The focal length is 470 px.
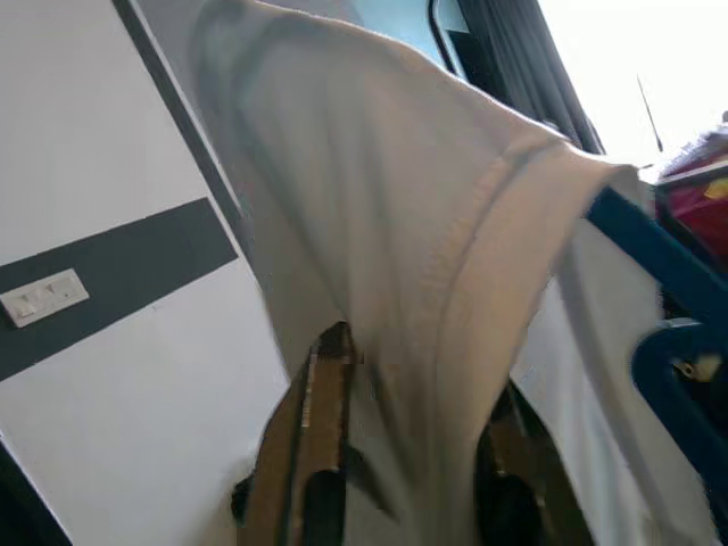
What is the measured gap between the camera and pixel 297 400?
0.076 m

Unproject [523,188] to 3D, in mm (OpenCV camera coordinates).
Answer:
(26, -14, 75)

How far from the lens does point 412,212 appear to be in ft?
0.282

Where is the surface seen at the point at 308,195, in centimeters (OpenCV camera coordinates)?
(-1.4, -1.9, 11.2)

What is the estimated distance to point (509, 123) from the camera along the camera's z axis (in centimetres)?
8.0

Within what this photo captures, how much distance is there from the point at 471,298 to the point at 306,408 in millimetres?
32

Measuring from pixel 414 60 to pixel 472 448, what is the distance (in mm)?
73

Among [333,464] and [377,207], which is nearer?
[333,464]

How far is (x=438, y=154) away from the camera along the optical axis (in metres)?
0.086

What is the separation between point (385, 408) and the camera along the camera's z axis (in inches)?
3.62

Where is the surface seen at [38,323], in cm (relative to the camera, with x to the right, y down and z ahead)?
(-69.6, 10.7, 97.2)

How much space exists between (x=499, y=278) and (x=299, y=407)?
1.50 inches

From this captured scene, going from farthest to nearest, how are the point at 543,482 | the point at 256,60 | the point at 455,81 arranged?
the point at 256,60, the point at 455,81, the point at 543,482

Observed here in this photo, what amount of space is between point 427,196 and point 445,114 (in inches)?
0.65

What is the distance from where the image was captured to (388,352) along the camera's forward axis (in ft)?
0.294

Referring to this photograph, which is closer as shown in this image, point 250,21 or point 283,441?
point 283,441

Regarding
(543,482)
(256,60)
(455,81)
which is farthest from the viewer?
(256,60)

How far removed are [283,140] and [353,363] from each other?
0.063m

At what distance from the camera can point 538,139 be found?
7.7 centimetres

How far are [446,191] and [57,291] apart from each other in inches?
45.62

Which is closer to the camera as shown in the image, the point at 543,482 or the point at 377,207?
the point at 543,482

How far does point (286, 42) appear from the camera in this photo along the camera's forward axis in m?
0.111

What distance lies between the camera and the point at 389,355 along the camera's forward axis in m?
0.090
